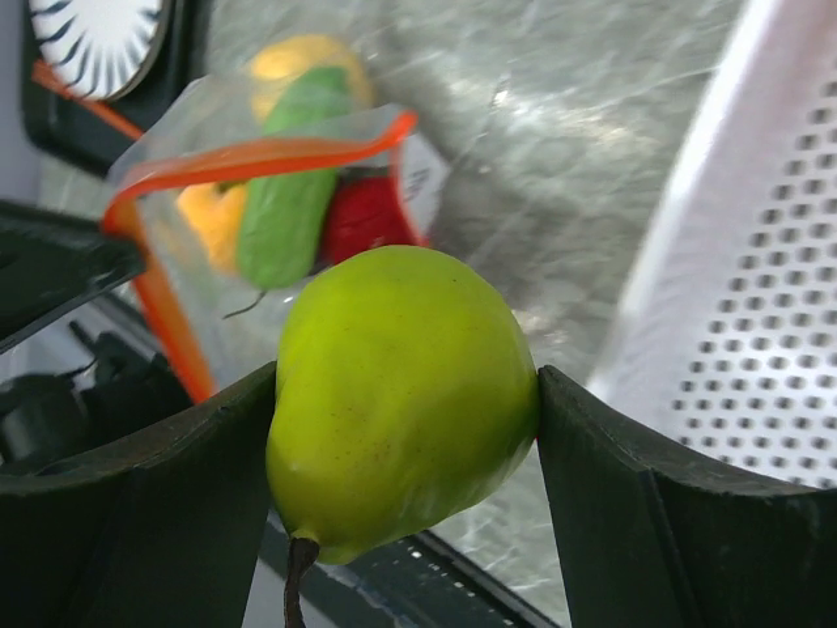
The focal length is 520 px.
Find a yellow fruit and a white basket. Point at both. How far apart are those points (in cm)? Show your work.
Yellow fruit: pixel (406, 418), depth: about 10.3 cm
White basket: pixel (719, 356), depth: about 26.8 cm
Difference across the image: about 15.8 cm
Depth difference = 26.8 - 10.3 = 16.5 cm
Total distance = sqrt(difference across the image^2 + depth difference^2) = sqrt(15.8^2 + 16.5^2) = 22.8 cm
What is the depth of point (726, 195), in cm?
24.6
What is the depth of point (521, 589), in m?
0.354
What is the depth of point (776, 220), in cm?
24.7
